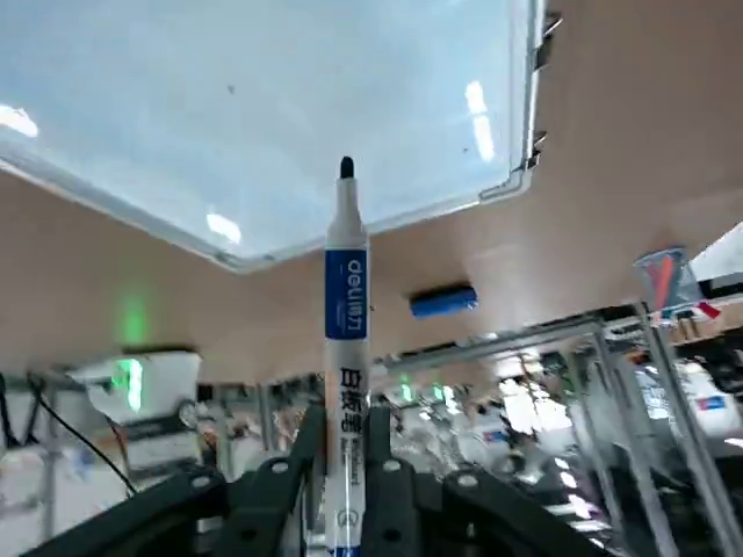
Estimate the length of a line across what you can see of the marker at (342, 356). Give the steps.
Actual span ~ 1.3 cm
Edges: (325, 356), (367, 356)
Span in the image = 367 - 325 = 42 px
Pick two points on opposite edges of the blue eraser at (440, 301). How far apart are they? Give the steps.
Actual span ~ 10.6 cm
Edges: (412, 308), (475, 294)
Span in the image = sqrt((475 - 412)**2 + (308 - 294)**2) = 65 px
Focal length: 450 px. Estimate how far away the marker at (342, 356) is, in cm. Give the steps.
Distance = focal length * actual span / span in the image = 450 * 1.3 / 42 = 13.9 cm
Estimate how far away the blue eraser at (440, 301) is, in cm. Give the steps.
Distance = focal length * actual span / span in the image = 450 * 10.6 / 65 = 73.4 cm
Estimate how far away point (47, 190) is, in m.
0.292
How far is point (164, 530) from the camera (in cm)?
9.1
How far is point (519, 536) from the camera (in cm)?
8.5
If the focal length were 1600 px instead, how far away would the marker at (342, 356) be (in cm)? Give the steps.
Distance = focal length * actual span / span in the image = 1600 * 1.3 / 42 = 49.5 cm
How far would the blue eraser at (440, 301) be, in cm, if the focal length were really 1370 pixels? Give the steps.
Distance = focal length * actual span / span in the image = 1370 * 10.6 / 65 = 223.4 cm
